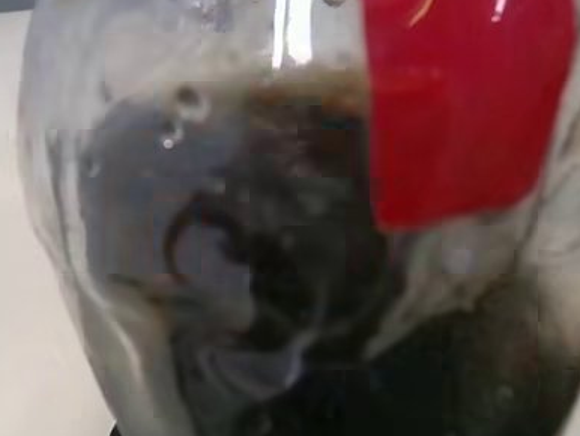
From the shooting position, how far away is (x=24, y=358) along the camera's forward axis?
0.217 m

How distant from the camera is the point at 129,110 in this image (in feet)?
0.469

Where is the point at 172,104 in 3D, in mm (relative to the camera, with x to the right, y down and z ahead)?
(-28, -27, 141)

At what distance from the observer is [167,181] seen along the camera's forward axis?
4.97 inches

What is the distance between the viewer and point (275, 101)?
0.146 m

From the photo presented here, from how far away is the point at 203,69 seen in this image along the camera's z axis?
0.153m

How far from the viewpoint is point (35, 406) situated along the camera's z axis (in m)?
0.196

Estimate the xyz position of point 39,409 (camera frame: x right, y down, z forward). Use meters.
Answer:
(-0.086, 0.066, 0.194)

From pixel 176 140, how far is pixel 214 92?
1.8 centimetres

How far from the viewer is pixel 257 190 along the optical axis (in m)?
0.125

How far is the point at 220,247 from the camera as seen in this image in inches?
4.65
